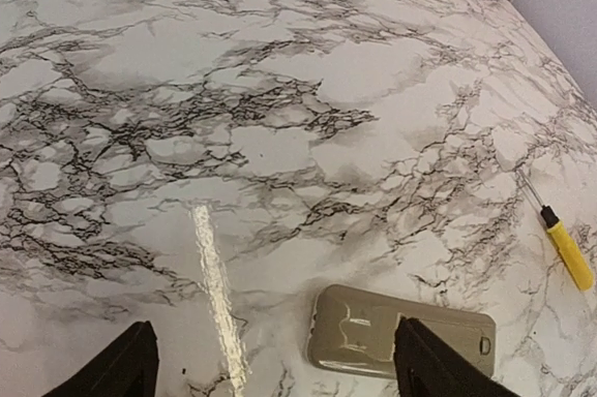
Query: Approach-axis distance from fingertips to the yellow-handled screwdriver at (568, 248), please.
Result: 5.0 in
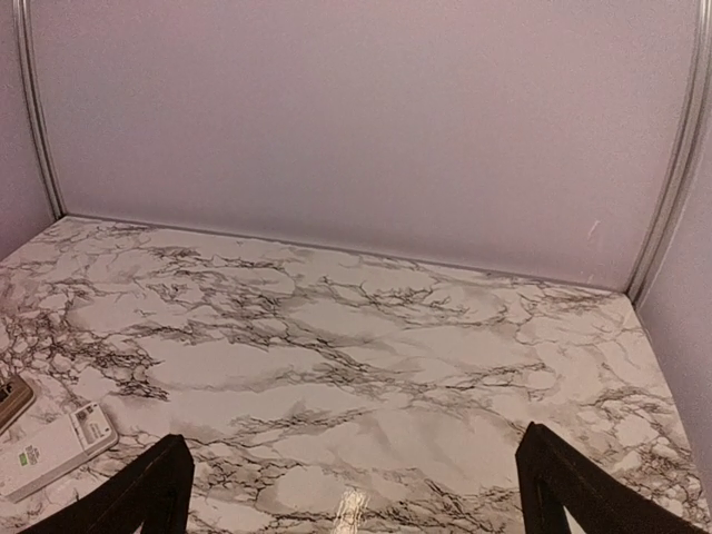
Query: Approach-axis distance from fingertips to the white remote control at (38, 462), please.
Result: 2.9 in
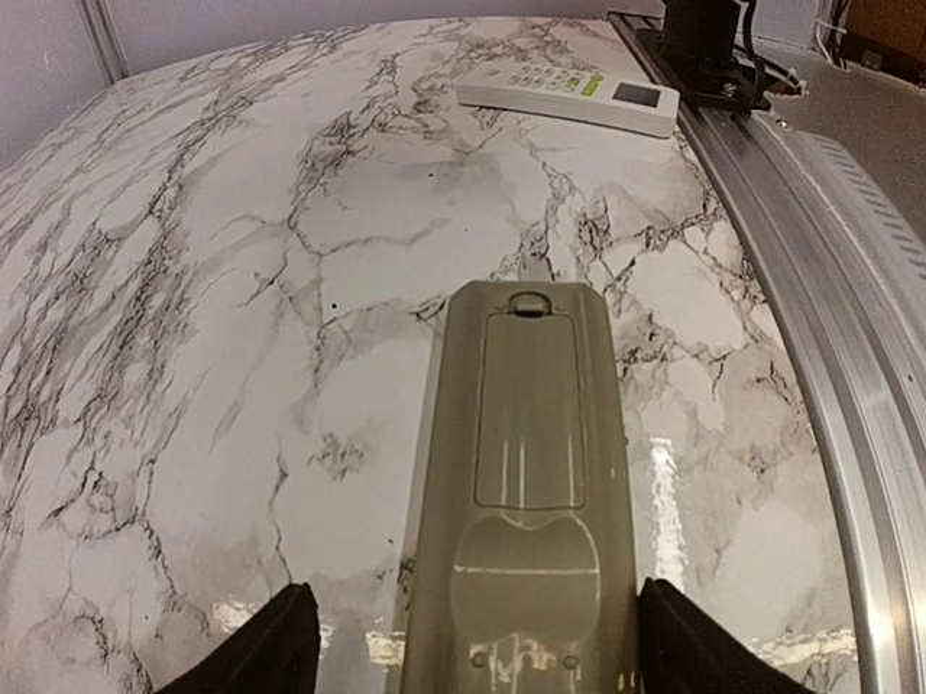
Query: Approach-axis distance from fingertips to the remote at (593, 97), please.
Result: 9.0 in
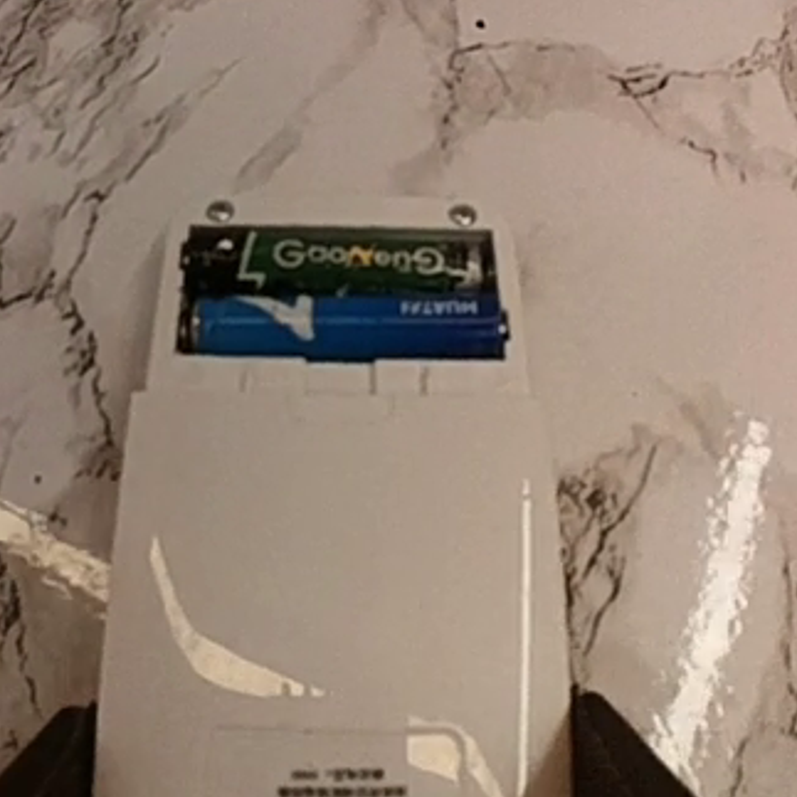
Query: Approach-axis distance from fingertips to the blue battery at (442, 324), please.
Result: 1.7 in
